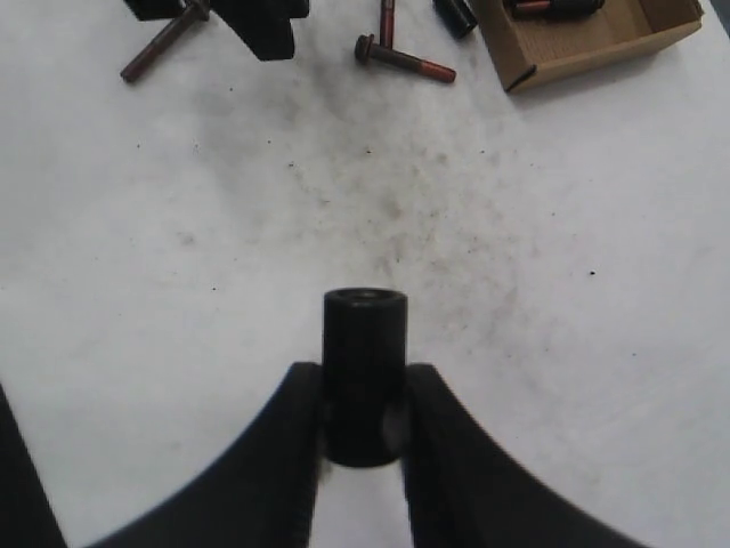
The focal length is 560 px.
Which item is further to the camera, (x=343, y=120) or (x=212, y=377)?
(x=343, y=120)

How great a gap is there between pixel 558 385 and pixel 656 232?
0.142 m

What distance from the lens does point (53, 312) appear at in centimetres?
32.3

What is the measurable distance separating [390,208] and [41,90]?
0.227 m

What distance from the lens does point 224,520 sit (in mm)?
64

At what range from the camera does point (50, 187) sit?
334mm

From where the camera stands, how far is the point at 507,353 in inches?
14.96

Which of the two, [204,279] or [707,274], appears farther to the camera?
[707,274]

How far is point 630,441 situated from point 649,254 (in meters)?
0.135

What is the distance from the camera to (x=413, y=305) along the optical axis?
371 mm

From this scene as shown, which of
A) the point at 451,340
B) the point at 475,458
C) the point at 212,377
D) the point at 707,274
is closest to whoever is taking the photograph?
the point at 475,458

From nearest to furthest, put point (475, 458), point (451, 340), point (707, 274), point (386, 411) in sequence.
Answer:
point (475, 458), point (386, 411), point (451, 340), point (707, 274)

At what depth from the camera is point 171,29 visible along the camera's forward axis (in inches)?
14.26

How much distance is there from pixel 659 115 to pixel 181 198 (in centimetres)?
36.5

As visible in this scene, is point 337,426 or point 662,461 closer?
point 337,426

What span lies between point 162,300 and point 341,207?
126 mm

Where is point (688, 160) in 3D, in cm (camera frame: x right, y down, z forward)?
(25.2, -6.9, 44.1)

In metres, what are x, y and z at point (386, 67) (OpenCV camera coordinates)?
(0.015, -0.128, 0.397)

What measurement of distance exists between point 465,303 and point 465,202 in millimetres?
70

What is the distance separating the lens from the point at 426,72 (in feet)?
1.303

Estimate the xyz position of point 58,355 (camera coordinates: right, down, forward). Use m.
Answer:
(-0.174, 0.060, 0.320)

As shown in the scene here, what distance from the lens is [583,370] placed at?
390mm

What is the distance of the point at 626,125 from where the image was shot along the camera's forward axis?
1.426 ft
